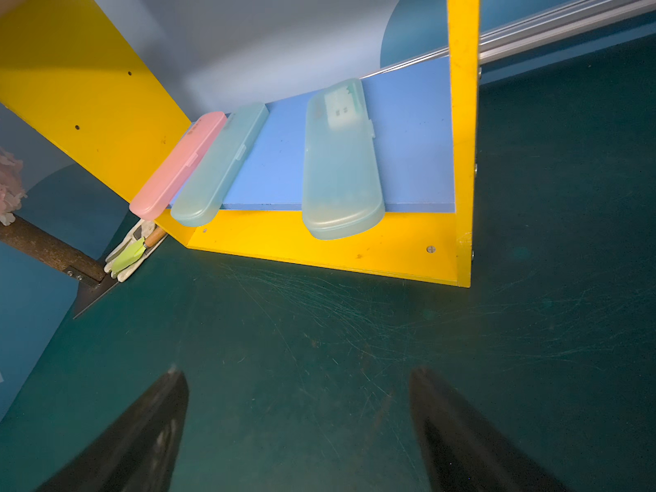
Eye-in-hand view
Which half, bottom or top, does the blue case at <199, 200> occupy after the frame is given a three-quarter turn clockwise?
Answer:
Bottom
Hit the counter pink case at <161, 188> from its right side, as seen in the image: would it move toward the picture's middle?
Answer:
No
